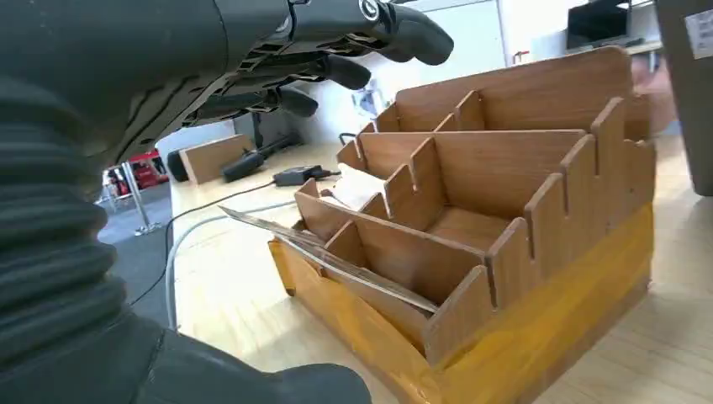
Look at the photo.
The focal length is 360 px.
* **depth order the spot at column 449, row 23 vs the spot at column 396, row 306 - farther:** The spot at column 449, row 23
* **farther from camera (the spot at column 493, row 259 vs the spot at column 398, row 275):** The spot at column 398, row 275
* **closer to camera (the spot at column 418, row 286 vs the spot at column 461, row 34):** The spot at column 418, row 286
